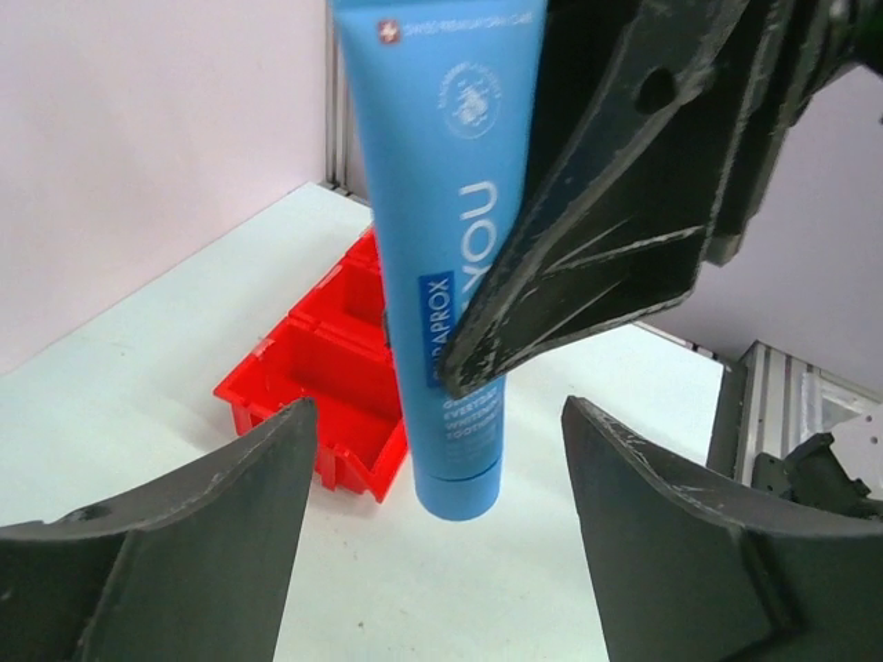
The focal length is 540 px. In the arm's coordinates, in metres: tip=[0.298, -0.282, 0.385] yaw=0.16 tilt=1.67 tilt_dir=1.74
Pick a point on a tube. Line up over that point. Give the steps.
Tube: pixel (449, 248)
Going straight down, the gripper lands at: (439, 399)
Offset right in the image: about -0.003 m
Offset up in the image: about 0.005 m
Image right, in the arm's axes = (cos(yaw), sin(yaw)) = (cos(0.16), sin(0.16)) = (0.987, 0.159)
Image up, in the arm's axes = (-sin(yaw), cos(yaw)) = (-0.159, 0.987)
Move = offset right * image right + offset up * image up = -0.003 * (0.987, 0.159) + 0.005 * (-0.159, 0.987) = (-0.004, 0.004) m
New position = tip + move = (0.298, -0.282) + (-0.004, 0.004) = (0.294, -0.278) m
Distance to move = sqrt((-0.004)^2 + 0.004^2) = 0.006 m
Lined up to begin with (within 0.02 m)? 0.006 < 0.02, so yes
